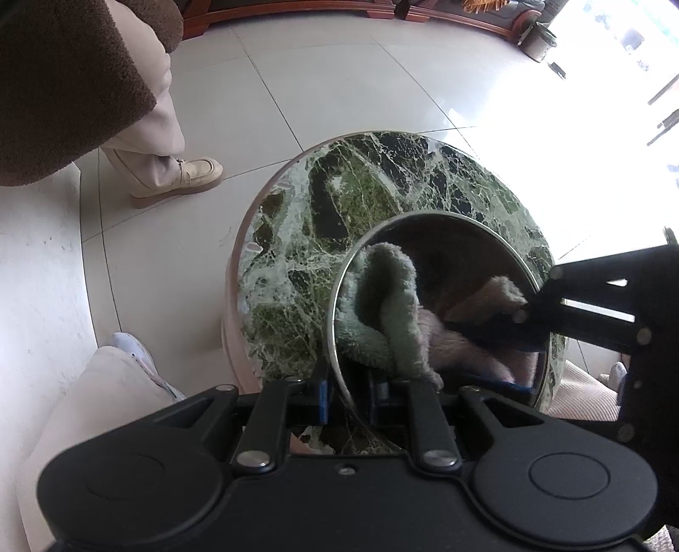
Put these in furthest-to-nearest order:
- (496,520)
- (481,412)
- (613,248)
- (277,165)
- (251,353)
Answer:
(613,248) > (277,165) > (251,353) > (481,412) > (496,520)

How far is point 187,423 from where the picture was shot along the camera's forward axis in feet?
0.253

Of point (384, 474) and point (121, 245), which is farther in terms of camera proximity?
point (121, 245)

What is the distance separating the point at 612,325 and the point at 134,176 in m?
0.785

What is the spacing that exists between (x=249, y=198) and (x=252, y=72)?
1.800ft

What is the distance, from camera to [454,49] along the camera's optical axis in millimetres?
1210

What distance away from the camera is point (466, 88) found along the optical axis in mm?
1086

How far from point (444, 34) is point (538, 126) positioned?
2.465ft

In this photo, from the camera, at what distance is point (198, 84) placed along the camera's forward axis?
2.622 feet

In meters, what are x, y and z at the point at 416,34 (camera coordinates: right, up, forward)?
(0.342, 1.302, 1.174)

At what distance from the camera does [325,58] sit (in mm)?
953

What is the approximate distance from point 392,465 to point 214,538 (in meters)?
0.039

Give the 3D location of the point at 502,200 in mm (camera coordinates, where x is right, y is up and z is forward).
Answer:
(142, 86, 261)

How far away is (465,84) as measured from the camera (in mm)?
1099

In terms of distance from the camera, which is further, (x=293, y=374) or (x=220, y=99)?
(x=220, y=99)

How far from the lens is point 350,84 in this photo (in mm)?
928

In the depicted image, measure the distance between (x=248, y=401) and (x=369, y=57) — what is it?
1.349m

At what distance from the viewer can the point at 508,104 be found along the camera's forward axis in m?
1.135

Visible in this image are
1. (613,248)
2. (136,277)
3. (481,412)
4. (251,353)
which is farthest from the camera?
(613,248)

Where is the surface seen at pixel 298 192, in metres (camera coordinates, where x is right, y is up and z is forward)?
(-0.035, 0.071, 0.213)

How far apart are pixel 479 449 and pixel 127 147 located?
63.5 cm

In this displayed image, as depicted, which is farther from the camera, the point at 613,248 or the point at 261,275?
the point at 613,248

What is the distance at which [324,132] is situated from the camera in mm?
832
